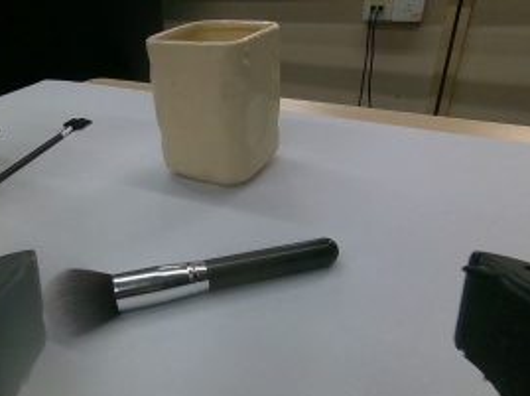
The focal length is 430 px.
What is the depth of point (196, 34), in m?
0.350
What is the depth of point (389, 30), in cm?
133.2
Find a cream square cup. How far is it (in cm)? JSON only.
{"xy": [215, 58], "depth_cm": 28.0}
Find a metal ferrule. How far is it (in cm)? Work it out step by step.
Position in the image: (148, 286)
Edge pixels: (114, 293), (205, 275)
Apparent span = √((205 − 114)² + (293 − 275)²) = 93 px
Physical span ≈ 4.9 cm
Depth = focal length × physical span / apparent span = 430 × 4.9 / 93 = 22.7 cm
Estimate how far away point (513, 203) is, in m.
0.289
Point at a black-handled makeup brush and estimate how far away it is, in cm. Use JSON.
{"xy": [89, 296], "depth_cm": 22.1}
